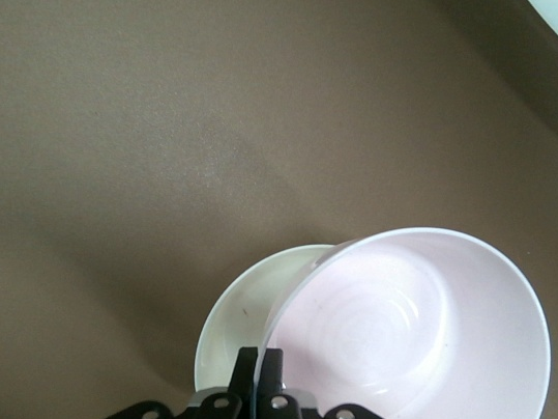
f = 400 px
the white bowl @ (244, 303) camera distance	0.22 m
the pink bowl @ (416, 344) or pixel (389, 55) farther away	Pixel (389, 55)
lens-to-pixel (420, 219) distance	0.25 m
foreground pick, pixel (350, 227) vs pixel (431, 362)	Pixel (431, 362)
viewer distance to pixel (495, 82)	0.26 m
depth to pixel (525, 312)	0.17 m
